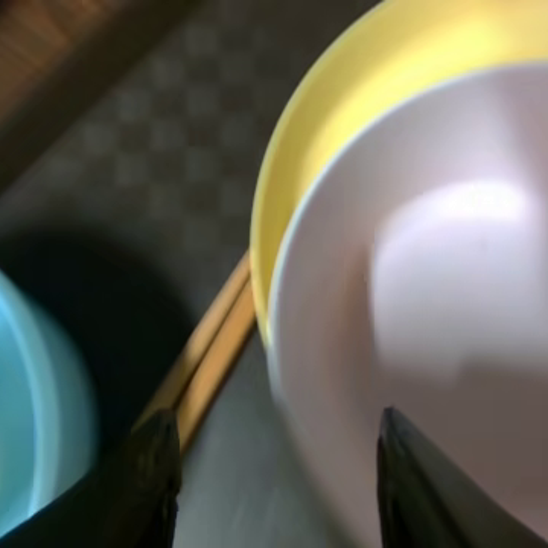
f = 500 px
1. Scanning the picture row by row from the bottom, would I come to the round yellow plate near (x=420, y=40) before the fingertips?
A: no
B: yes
A
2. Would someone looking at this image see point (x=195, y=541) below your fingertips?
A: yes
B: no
A
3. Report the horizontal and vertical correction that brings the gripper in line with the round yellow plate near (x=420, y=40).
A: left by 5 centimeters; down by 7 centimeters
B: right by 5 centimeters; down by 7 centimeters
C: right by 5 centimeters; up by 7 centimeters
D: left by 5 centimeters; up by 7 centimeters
C
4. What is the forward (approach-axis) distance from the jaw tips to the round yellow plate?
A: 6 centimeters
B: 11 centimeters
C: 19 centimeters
B
